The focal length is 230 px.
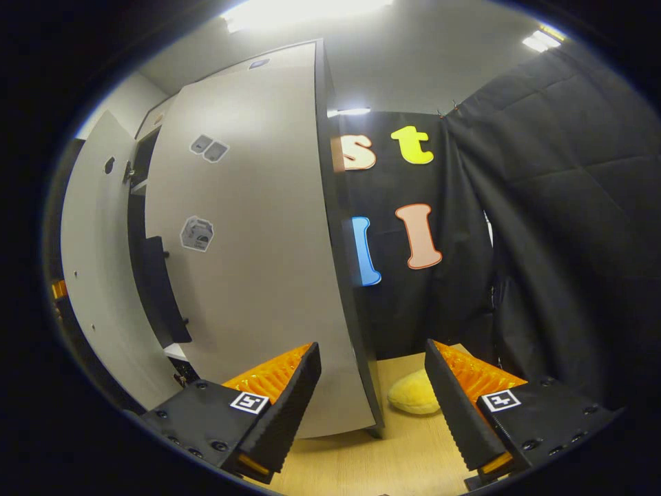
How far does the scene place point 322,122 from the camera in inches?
9.53

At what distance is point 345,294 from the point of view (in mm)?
255

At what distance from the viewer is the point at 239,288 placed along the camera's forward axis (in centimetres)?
24.3

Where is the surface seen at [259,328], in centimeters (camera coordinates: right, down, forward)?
(-9.3, 11.3, 24.9)

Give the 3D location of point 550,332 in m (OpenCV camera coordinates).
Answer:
(0.731, 0.336, 0.403)

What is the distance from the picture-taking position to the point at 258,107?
0.233m

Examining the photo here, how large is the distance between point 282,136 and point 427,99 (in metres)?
1.286

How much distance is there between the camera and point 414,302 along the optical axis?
82.3cm

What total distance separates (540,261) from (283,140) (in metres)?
0.835

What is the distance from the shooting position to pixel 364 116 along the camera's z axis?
94.0 centimetres

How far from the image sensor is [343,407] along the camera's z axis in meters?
0.274

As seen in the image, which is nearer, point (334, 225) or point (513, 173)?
point (334, 225)

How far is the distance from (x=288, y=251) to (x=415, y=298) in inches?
28.91

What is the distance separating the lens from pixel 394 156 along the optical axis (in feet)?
2.942

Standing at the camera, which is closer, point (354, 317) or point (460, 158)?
point (354, 317)

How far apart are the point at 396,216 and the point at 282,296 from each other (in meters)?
0.724

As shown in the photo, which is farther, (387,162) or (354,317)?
(387,162)

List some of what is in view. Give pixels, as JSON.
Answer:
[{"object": "shoe cabinet", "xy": [135, 207]}]
